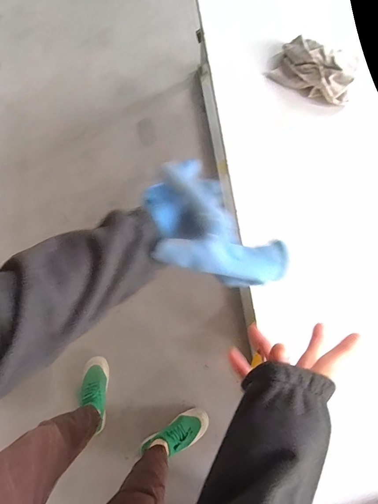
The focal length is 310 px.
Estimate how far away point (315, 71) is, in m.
0.53
